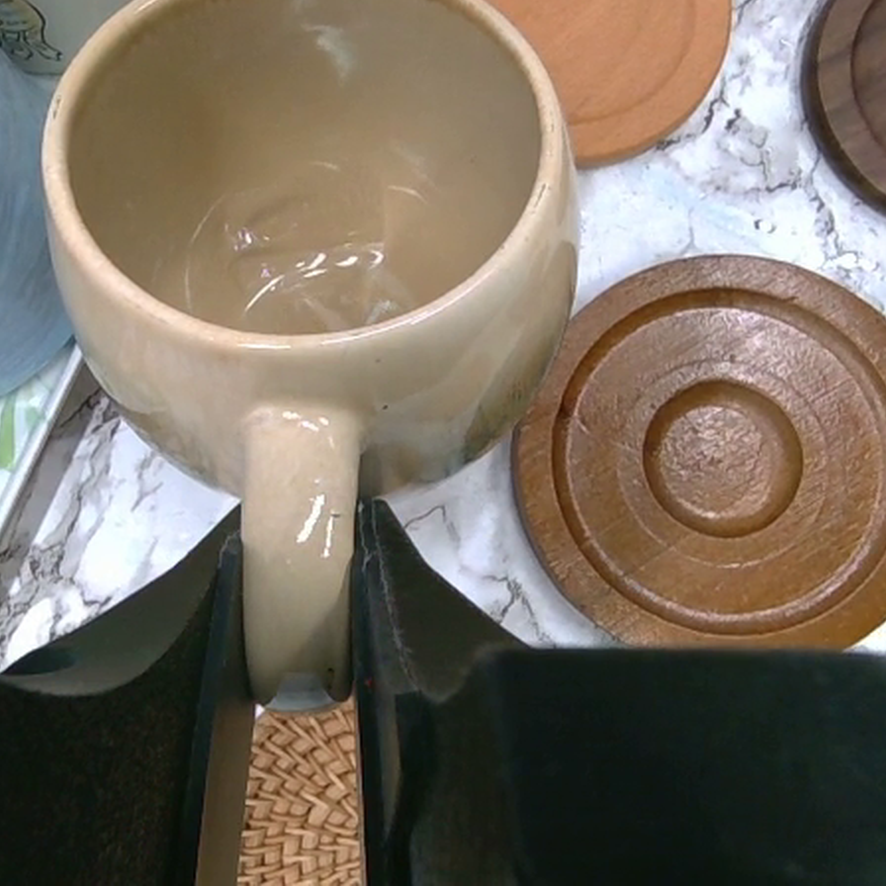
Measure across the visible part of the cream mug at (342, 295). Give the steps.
Real size ~ 8.5 cm
Edges: (121, 407), (571, 180)
Size in pixels = sqrt((571 - 121)**2 + (407 - 180)**2) = 504 px
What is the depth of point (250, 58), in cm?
15.4
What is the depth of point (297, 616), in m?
0.09
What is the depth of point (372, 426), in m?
0.12
